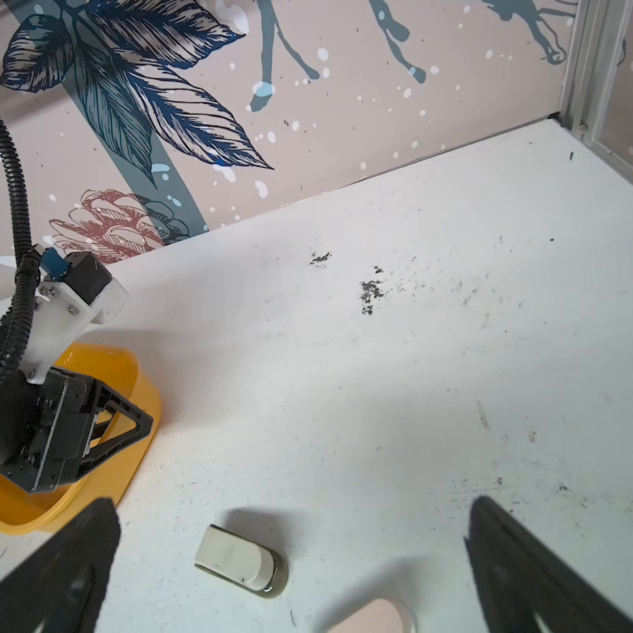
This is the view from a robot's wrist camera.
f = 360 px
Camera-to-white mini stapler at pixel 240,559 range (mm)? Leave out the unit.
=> 235
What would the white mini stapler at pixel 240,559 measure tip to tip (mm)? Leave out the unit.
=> 65
